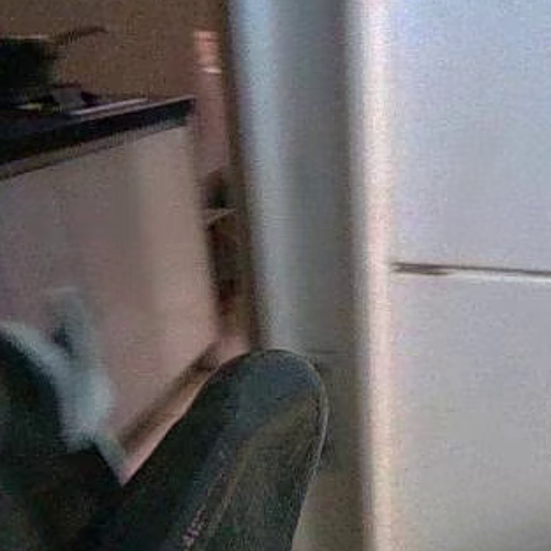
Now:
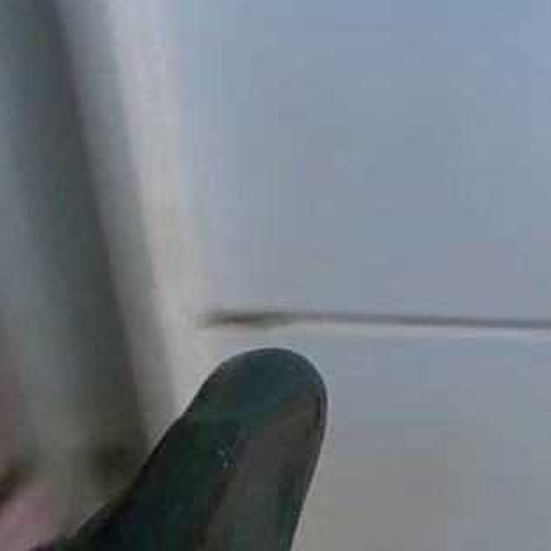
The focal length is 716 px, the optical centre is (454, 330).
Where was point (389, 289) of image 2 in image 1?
[529, 250]
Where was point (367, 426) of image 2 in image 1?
[503, 354]
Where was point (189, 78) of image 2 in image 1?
[409, 100]
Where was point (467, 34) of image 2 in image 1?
out of view
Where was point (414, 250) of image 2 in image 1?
[549, 223]
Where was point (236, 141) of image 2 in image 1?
[435, 143]
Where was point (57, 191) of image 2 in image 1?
[317, 173]
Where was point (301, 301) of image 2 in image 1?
[466, 257]
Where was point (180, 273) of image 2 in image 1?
[387, 233]
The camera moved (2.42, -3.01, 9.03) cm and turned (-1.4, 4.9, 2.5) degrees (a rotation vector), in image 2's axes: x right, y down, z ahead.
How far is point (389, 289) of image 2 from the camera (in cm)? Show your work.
In image 1: (529, 250)
Lens distortion: small
Corrected for the turn = (529, 250) rotated by (1.4, -4.9, -2.5) degrees = (464, 231)
Disparity in x = 464 - 389 = 75 px
Pixels from centre = 464 - 454 = 10 px
Depth = (focal length * move right - pixels from centre * move ahead) / disparity = (716 * 2.42 - 10 * 9.03) / 75 = (1732.72 - 90.3) / 75 = 1642.42 / 75 = 21.9 cm
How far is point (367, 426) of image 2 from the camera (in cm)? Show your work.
In image 1: (503, 354)
Lens distortion: small
Corrected for the turn = (503, 354) rotated by (1.4, -4.9, -2.5) degrees = (442, 336)
Disparity in y = 336 - 426 = -90 px
Pixels from centre = 336 - 330 = 6 px
Depth = (focal length * move down - pixels from centre * move ahead) / disparity = (716 * (-3.01) - 6 * 9.03) / (-90) = (-2155.16 - 54.18) / (-90) = -2209.34 / (-90) = 24.5 cm
